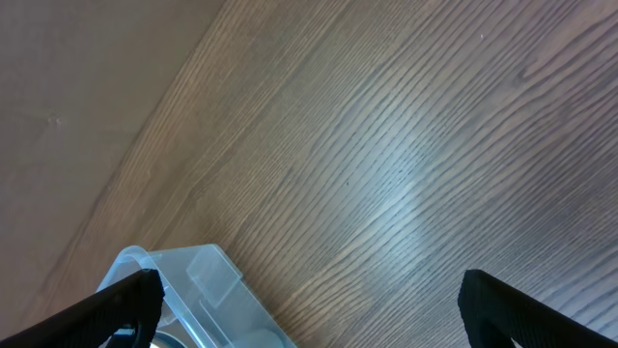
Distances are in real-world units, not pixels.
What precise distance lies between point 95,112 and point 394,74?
0.424 m

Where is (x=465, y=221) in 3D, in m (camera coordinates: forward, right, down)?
(0.328, 0.168, 0.052)

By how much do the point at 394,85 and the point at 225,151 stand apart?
0.250m

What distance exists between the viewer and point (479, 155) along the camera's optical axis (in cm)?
32.4

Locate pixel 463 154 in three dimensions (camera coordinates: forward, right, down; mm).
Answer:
(330, 166, -20)

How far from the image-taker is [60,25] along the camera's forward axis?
35.6cm

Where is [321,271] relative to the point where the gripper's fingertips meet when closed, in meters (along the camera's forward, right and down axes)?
(0.300, 0.019, 0.089)

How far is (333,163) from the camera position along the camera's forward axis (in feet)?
1.278

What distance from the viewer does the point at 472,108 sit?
32.7cm

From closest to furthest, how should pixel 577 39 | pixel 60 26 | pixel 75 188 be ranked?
1. pixel 577 39
2. pixel 60 26
3. pixel 75 188

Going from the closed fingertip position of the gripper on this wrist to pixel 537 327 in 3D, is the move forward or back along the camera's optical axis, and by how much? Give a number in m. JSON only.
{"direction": "back", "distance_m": 0.033}

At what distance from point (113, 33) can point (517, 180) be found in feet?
1.644

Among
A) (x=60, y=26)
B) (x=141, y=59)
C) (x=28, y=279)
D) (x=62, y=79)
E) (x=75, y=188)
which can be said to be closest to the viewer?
(x=60, y=26)

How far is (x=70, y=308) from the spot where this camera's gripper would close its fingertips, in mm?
58

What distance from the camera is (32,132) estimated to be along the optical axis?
0.419 metres

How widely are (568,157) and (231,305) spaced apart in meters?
0.437

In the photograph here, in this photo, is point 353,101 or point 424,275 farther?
point 353,101

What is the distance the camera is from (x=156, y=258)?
0.353m

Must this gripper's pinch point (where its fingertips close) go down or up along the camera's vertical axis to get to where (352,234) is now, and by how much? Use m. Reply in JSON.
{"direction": "down", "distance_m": 0.039}

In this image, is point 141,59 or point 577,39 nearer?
point 577,39

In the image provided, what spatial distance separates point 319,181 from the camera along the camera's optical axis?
397 mm

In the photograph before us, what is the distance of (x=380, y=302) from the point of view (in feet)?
1.194

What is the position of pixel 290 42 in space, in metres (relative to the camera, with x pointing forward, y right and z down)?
(0.416, -0.021, -0.174)

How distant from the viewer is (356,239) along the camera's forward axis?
1.234 feet

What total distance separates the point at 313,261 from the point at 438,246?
0.151 metres

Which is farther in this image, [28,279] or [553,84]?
[28,279]

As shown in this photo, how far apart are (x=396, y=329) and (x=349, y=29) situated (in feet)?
1.178
